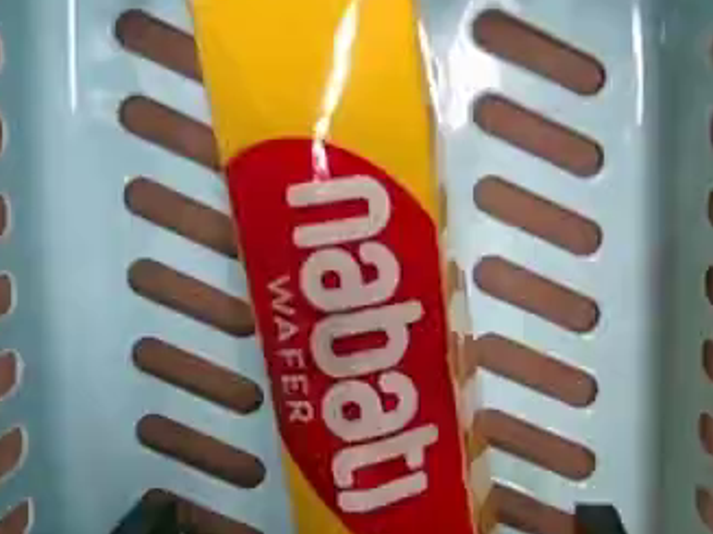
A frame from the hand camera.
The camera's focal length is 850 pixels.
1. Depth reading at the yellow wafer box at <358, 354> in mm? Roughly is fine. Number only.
135
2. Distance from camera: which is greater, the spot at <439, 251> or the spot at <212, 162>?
spot at <212, 162>
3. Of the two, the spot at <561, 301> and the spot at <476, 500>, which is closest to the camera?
spot at <476, 500>
